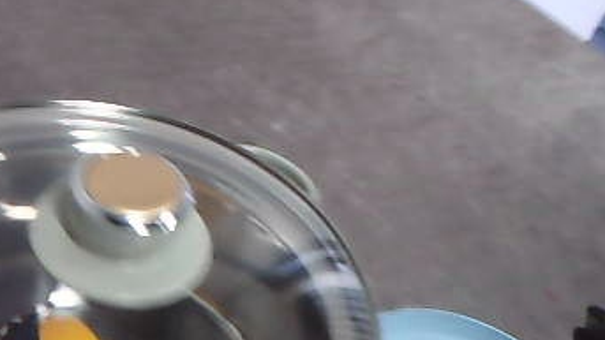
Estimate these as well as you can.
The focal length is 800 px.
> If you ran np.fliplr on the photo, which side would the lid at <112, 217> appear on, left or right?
right
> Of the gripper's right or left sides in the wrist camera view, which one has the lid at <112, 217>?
left
